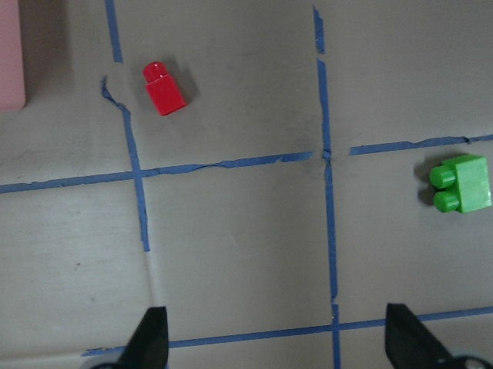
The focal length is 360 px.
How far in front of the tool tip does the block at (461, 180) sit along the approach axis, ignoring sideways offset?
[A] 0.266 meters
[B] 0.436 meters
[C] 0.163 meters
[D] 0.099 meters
[A]
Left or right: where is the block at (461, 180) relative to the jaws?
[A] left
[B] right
[B]
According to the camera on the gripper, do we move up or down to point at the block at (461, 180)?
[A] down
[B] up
[B]
